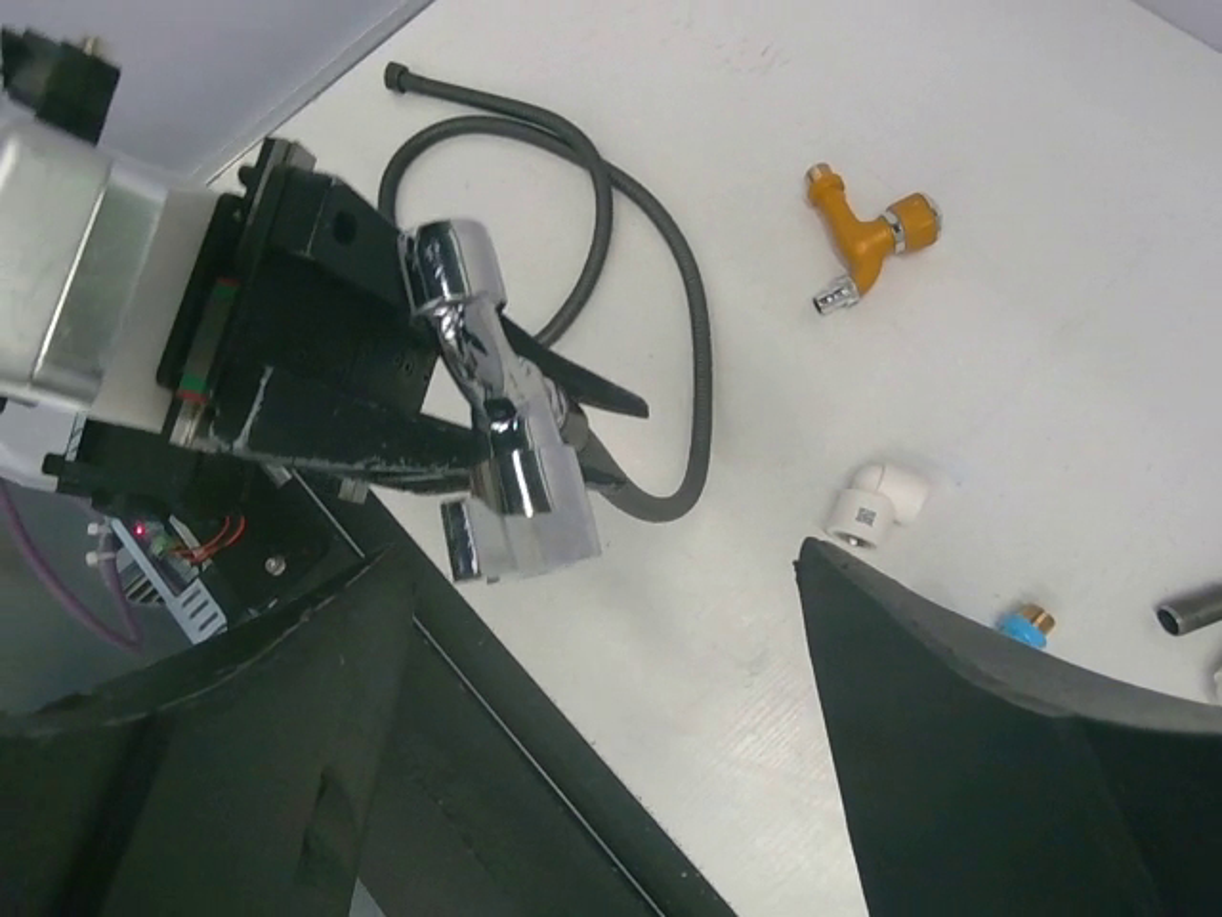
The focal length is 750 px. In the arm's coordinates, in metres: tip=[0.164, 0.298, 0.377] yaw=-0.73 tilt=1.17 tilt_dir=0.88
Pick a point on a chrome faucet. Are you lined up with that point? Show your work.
Chrome faucet: pixel (524, 524)
Where the gripper would land, going straight down: (669, 649)
Gap right in the image ≈ -0.021 m
Gap up in the image ≈ 0.010 m
Image right, in the arm's axes = (cos(yaw), sin(yaw)) = (cos(-0.73), sin(-0.73)) = (0.745, -0.667)
Image up, in the arm's axes = (-sin(yaw), cos(yaw)) = (0.667, 0.745)
Move = gap right * image right + gap up * image up = -0.021 * (0.745, -0.667) + 0.010 * (0.667, 0.745) = (-0.009, 0.021) m
Target = tip + move = (0.164, 0.298) + (-0.009, 0.021) = (0.155, 0.319) m
Distance to move = sqrt((-0.009)^2 + 0.021^2) = 0.023 m
Lined up (within 0.02 m)? 0.023 >= 0.02, so no
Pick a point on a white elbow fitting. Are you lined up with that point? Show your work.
White elbow fitting: pixel (884, 495)
Where the gripper would land, going straight down: (669, 649)
Gap right in the image ≈ 0.142 m
Gap up in the image ≈ 0.092 m
Image right, in the arm's axes = (cos(yaw), sin(yaw)) = (cos(-0.73), sin(-0.73)) = (0.745, -0.667)
Image up, in the arm's axes = (-sin(yaw), cos(yaw)) = (0.667, 0.745)
Move = gap right * image right + gap up * image up = 0.142 * (0.745, -0.667) + 0.092 * (0.667, 0.745) = (0.167, -0.026) m
Target = tip + move = (0.164, 0.298) + (0.167, -0.026) = (0.331, 0.272) m
Distance to move = sqrt(0.167^2 + (-0.026)^2) = 0.169 m
Lined up (within 0.02 m)? 0.169 >= 0.02, so no
